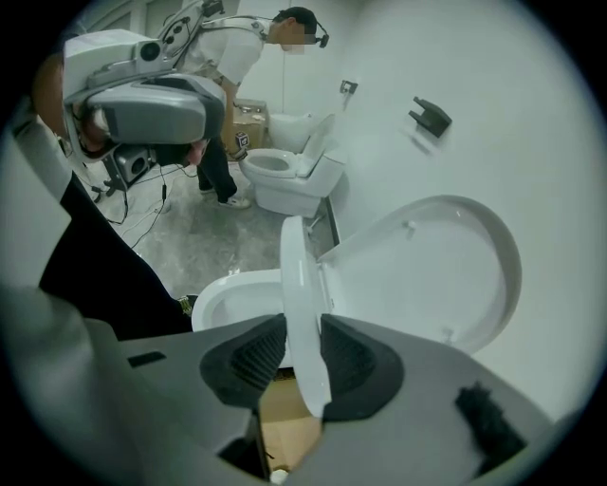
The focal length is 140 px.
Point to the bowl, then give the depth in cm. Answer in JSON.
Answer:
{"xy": [233, 296], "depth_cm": 52.5}

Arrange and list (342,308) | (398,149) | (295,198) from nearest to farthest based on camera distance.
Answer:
(342,308) → (398,149) → (295,198)

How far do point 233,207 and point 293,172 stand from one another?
1.993 ft

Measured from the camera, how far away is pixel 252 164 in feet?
2.783

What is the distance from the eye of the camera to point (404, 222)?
306 millimetres

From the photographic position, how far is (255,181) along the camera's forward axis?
95.0cm

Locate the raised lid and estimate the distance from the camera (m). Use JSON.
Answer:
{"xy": [432, 276], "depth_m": 0.239}

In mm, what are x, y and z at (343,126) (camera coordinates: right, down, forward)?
(376, -1098, 1096)

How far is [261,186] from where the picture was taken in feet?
3.375

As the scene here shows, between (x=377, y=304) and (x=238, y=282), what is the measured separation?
457 millimetres

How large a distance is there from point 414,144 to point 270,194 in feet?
3.212

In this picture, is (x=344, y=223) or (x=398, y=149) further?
(x=344, y=223)

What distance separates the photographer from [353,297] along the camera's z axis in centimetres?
44.0

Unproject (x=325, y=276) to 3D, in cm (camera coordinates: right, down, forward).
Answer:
(8.4, 12.4, 53.4)

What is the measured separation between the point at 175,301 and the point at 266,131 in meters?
2.193

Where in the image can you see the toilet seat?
(296,266)

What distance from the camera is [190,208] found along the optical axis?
103.0 cm

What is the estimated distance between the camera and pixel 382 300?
342 millimetres

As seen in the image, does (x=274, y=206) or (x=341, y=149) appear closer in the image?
(x=341, y=149)

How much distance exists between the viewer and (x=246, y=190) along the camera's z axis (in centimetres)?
127.8
